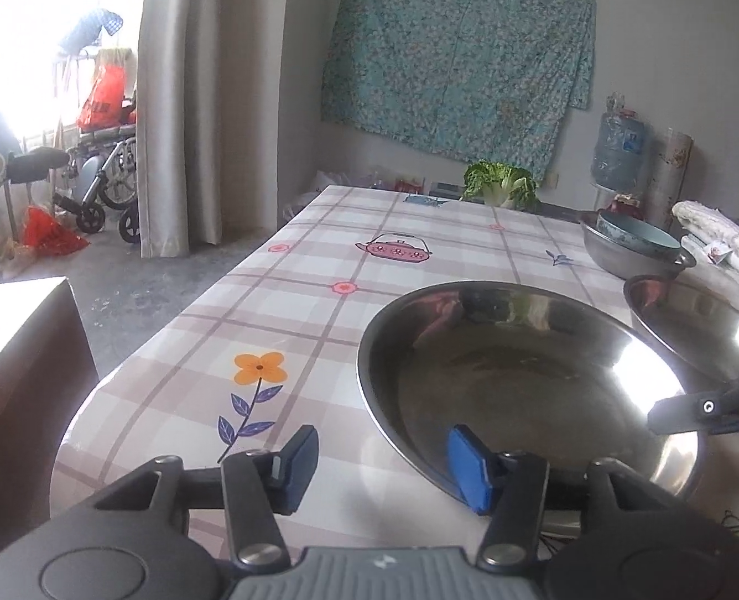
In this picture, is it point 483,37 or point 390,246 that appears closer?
point 390,246

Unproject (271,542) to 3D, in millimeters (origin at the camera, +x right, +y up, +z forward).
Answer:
(-17, -41, 60)

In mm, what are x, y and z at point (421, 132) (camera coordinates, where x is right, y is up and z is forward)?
(264, 887, 2042)

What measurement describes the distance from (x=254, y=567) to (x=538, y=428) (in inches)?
6.49

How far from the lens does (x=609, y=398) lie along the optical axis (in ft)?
0.66

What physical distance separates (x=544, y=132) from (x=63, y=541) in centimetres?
231.5

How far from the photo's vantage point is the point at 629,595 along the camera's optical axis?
0.04 meters

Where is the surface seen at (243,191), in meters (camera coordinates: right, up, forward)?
(-0.562, 0.492, 1.743)

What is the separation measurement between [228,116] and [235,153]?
171mm

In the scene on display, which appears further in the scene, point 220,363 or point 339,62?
point 339,62

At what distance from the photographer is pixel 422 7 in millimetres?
1736

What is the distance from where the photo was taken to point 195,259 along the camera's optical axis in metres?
1.50

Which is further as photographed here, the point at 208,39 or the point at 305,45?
the point at 305,45

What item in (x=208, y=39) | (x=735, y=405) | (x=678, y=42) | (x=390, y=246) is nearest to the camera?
(x=735, y=405)

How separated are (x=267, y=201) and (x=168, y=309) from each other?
760 millimetres

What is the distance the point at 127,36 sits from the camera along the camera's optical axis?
187.1 cm

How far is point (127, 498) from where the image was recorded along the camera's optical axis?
0.234ft

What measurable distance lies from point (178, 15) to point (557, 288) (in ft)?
4.96

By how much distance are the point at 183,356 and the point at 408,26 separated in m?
2.16

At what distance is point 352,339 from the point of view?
0.884ft

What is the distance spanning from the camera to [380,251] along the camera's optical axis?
1.348 feet

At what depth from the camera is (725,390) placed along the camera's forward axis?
122 millimetres

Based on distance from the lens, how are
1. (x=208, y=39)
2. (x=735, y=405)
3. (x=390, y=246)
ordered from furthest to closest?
1. (x=208, y=39)
2. (x=390, y=246)
3. (x=735, y=405)
